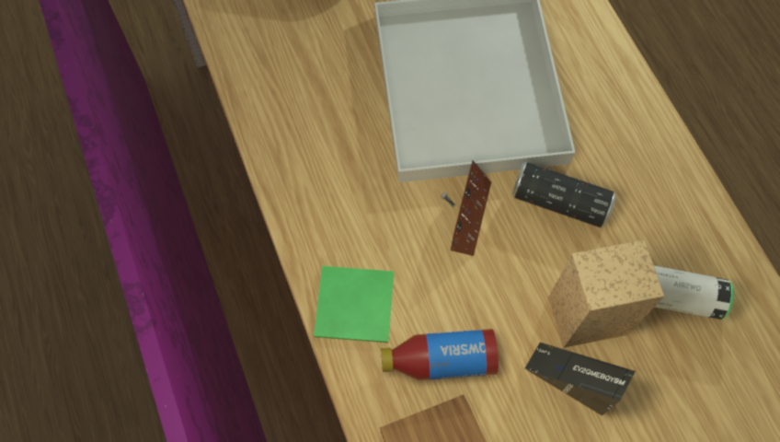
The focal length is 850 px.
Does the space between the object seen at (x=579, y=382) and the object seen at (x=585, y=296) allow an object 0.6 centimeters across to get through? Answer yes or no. yes
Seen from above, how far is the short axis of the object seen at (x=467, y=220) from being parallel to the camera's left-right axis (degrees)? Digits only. 14
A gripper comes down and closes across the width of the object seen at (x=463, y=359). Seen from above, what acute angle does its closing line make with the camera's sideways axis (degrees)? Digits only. 85
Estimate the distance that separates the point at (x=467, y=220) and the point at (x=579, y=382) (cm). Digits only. 26.0
